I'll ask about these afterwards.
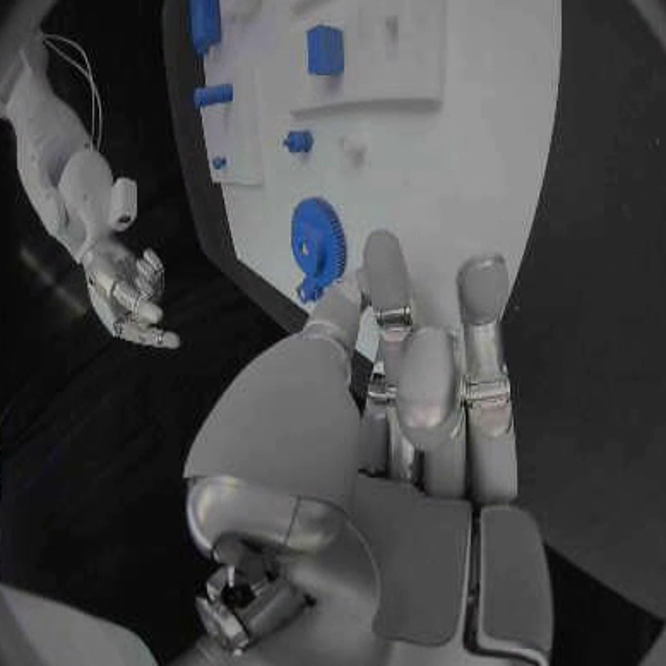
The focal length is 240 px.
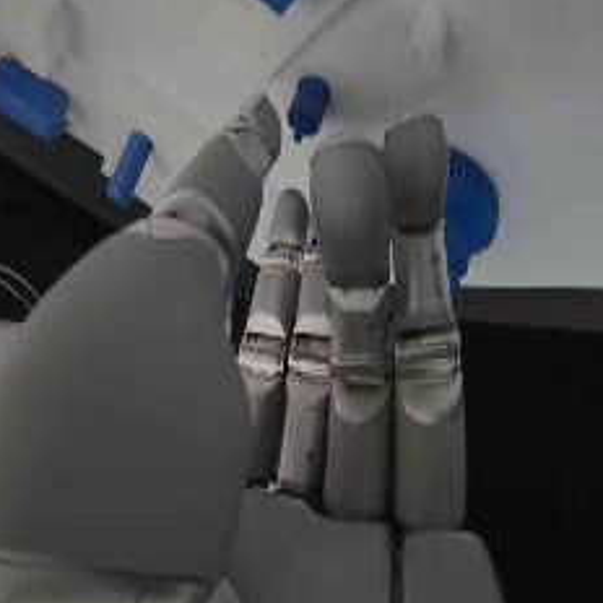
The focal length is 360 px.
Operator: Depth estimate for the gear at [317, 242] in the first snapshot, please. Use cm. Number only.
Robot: 19.3
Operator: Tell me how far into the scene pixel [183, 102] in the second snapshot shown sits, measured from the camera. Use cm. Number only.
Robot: 17.4
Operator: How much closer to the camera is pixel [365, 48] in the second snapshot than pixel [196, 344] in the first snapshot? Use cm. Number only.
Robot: 82.4
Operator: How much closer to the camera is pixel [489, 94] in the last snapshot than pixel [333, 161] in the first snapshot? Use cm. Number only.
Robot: 4.4
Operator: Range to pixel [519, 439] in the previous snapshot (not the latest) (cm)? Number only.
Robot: 14.0
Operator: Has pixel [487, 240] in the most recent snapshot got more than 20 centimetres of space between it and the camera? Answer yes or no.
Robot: No
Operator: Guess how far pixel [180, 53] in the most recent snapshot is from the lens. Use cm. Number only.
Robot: 14.4
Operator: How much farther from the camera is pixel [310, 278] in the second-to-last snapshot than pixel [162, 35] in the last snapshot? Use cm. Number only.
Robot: 8.7
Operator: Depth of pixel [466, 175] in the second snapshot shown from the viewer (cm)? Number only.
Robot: 13.5
